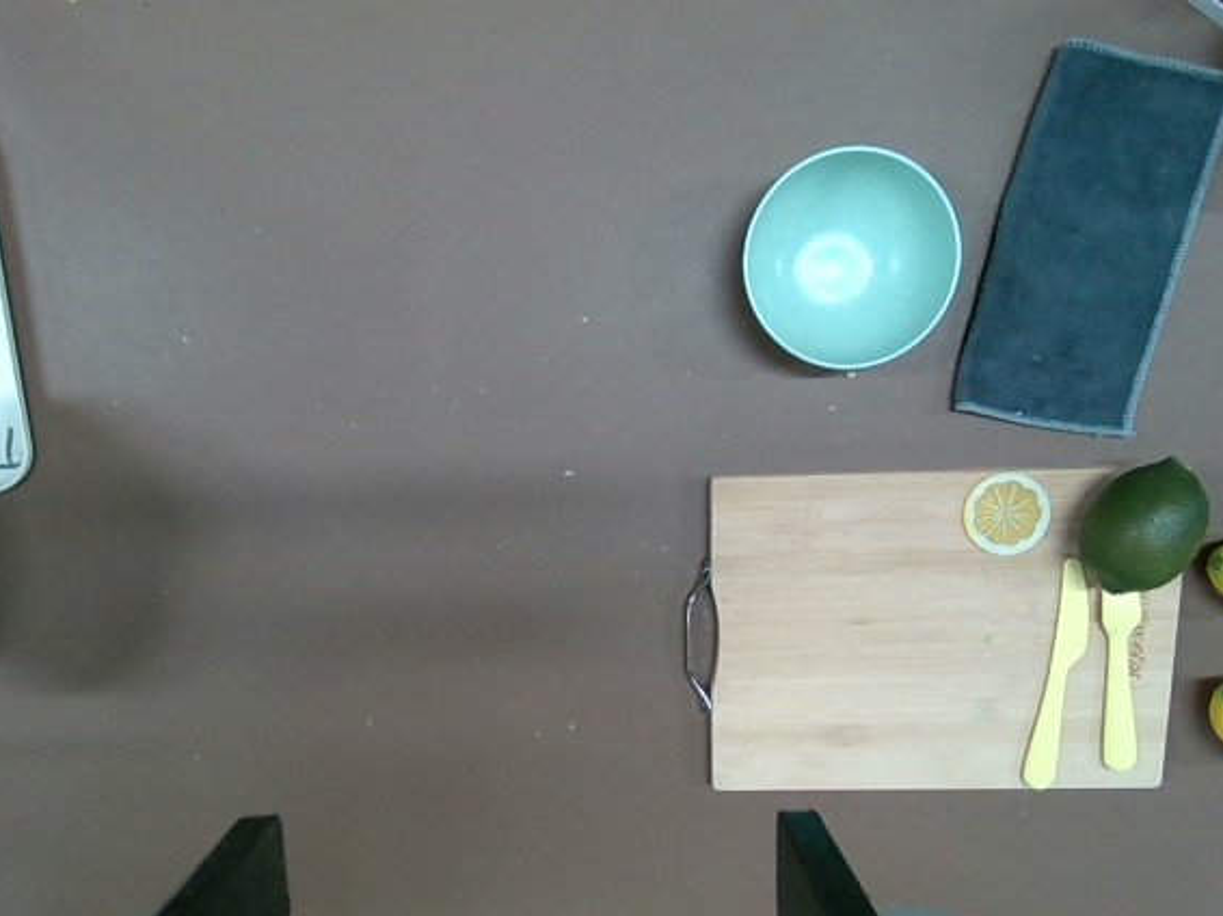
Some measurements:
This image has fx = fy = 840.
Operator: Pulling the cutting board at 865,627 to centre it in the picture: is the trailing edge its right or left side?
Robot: right
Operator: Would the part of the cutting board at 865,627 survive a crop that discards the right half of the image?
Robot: no
